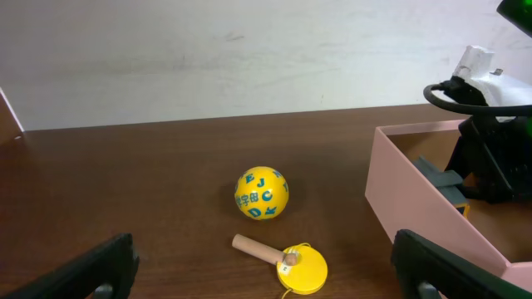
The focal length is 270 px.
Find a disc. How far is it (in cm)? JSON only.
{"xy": [303, 276], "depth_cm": 25.6}
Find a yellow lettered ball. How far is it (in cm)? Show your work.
Location: (261, 189)
Edge pixels: (235, 193), (288, 193)
Apparent size = 288 - 235 = 53 px
Real size: about 6.4 cm
Distance from the camera = focal length * real size / apparent size = 270 * 6.4 / 53 = 32.6 cm
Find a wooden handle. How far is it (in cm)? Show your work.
Location: (244, 244)
Edge pixels: (232, 240), (283, 260)
Apparent size = sqrt((283 - 232)^2 + (260 - 240)^2) = 55 px
Real size: about 5.8 cm
Distance from the camera = focal length * real size / apparent size = 270 * 5.8 / 55 = 28.5 cm
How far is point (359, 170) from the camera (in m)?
0.42
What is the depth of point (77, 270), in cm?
6.7
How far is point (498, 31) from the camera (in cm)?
55.3
